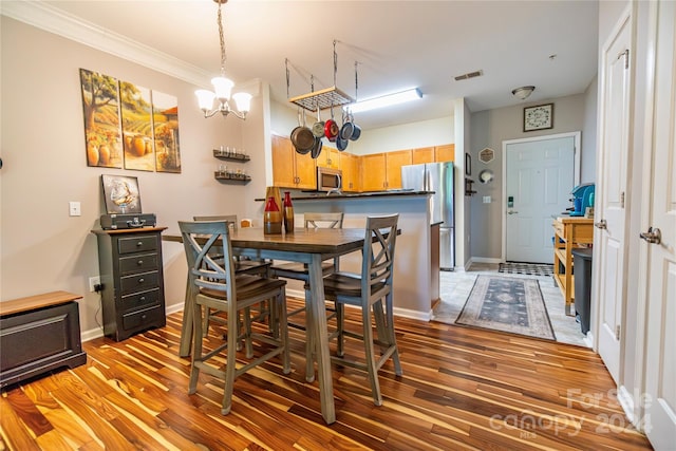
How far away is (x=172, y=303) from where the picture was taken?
3.13m

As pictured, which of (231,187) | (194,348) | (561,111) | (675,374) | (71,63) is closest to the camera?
(675,374)

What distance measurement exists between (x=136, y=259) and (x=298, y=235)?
159 cm

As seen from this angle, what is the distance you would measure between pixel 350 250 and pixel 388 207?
139 cm

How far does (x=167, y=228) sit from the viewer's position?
2861 millimetres

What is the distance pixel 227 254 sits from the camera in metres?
1.48

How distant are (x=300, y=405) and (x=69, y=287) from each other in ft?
7.19

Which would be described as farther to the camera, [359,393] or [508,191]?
[508,191]

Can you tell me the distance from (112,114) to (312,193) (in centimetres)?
279

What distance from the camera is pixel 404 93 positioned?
408cm

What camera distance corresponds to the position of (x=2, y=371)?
1.76 m

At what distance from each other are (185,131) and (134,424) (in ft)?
8.92

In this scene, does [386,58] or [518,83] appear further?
[518,83]

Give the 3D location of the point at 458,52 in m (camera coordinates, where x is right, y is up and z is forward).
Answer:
(1.24, 1.78, 3.02)

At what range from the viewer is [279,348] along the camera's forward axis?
185cm

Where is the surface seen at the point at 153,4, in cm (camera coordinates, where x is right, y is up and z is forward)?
(-137, 164, 219)

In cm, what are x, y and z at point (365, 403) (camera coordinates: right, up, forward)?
(15, -95, 157)

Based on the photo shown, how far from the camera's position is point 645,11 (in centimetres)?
133

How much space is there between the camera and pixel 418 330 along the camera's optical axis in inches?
98.3

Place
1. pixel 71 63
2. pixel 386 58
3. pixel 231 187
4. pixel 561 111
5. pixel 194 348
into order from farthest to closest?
1. pixel 561 111
2. pixel 231 187
3. pixel 386 58
4. pixel 71 63
5. pixel 194 348

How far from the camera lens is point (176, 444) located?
134cm

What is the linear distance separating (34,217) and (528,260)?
6114 millimetres

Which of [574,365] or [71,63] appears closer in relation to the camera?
[574,365]
